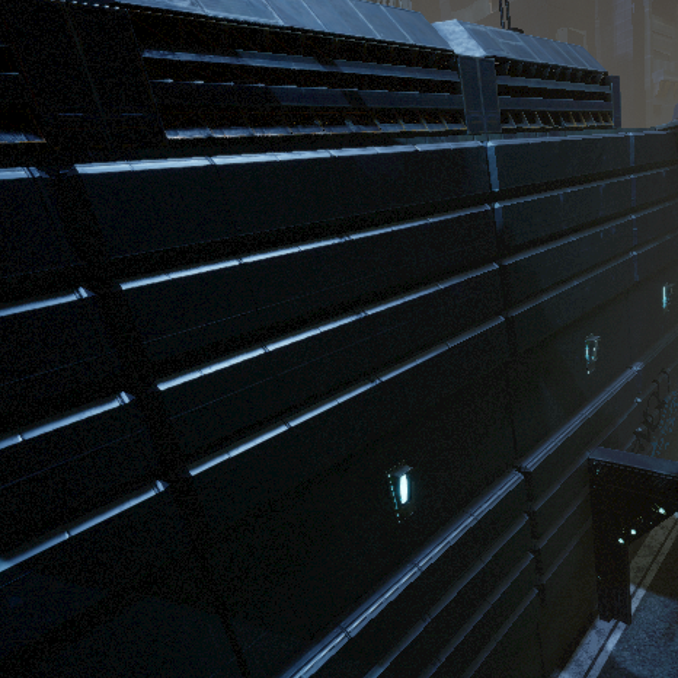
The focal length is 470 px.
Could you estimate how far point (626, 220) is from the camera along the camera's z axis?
36.2 ft

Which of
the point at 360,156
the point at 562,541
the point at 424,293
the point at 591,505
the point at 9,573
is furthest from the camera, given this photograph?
the point at 591,505

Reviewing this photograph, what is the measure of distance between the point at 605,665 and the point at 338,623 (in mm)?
8466

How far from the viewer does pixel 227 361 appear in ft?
16.2

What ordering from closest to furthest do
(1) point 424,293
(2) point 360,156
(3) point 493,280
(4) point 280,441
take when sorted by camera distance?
1. (4) point 280,441
2. (2) point 360,156
3. (1) point 424,293
4. (3) point 493,280

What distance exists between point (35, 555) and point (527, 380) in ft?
26.3

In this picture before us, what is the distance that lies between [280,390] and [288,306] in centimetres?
95

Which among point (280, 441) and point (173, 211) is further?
point (280, 441)

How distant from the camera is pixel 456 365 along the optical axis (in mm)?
7183

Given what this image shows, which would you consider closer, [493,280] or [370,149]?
[370,149]

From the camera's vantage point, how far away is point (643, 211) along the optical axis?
11.8 m

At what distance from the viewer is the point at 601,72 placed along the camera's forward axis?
1093 centimetres

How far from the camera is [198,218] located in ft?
15.5

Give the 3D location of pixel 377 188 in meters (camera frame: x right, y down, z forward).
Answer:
(0.52, -1.88, 6.09)

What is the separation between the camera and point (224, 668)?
515 cm

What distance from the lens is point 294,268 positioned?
17.6 feet

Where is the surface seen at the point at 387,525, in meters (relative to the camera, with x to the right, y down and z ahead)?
(0.74, 2.79, 6.66)

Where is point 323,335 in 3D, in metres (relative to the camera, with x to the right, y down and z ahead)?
(-0.16, -0.02, 5.63)

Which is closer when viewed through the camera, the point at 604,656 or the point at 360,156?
the point at 360,156

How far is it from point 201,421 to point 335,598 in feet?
10.8

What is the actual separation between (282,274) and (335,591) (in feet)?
13.9

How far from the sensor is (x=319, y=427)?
5.62m

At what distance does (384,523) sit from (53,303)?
4.94 metres
